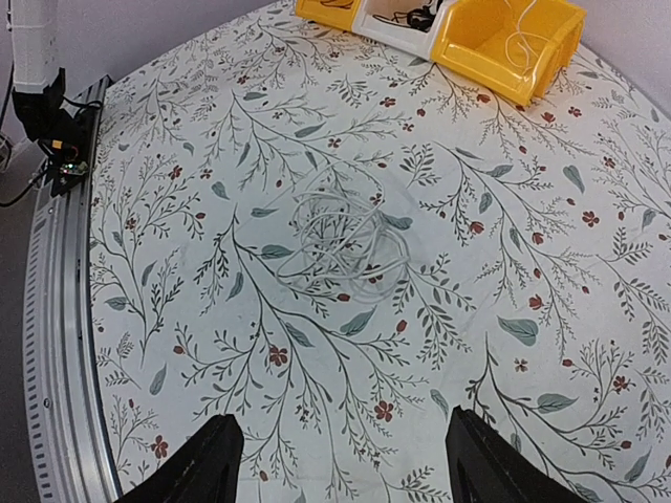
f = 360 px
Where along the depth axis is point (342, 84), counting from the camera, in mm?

Depth: 389 mm.

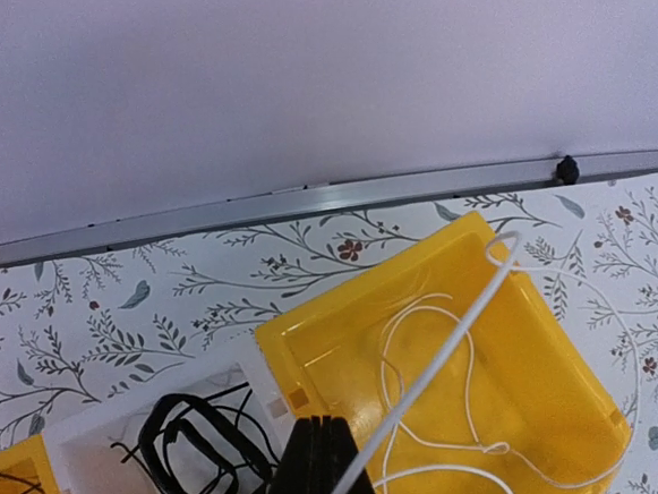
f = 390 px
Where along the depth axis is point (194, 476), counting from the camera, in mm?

Depth: 194 mm.

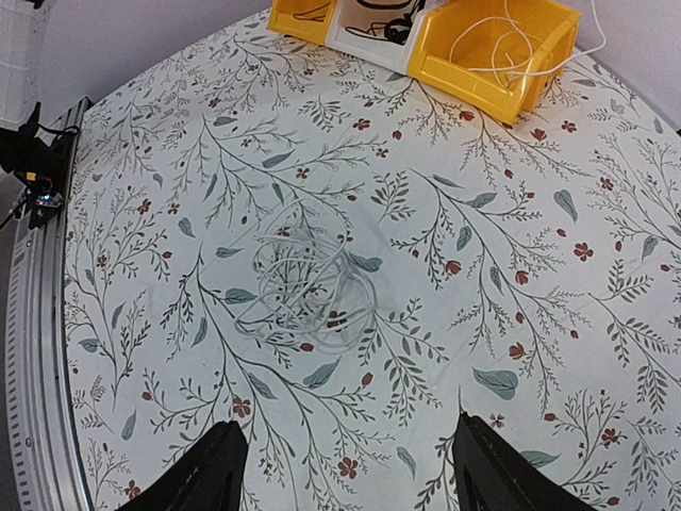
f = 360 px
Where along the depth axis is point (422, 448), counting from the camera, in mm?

Depth: 207 mm.

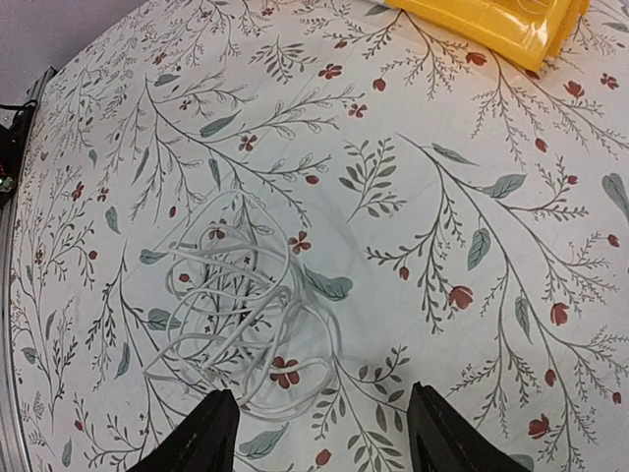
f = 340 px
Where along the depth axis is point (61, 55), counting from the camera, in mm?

Depth: 444 mm.

